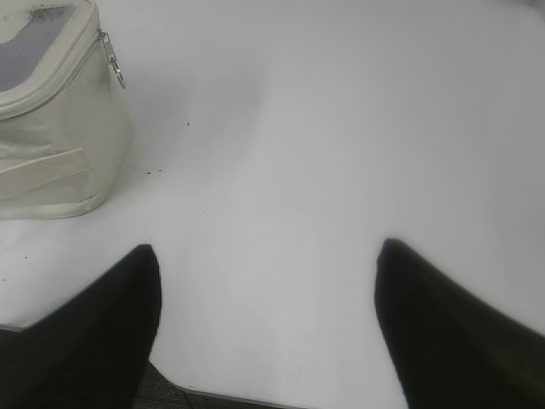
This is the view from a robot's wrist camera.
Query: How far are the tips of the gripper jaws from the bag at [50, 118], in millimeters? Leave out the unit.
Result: 249
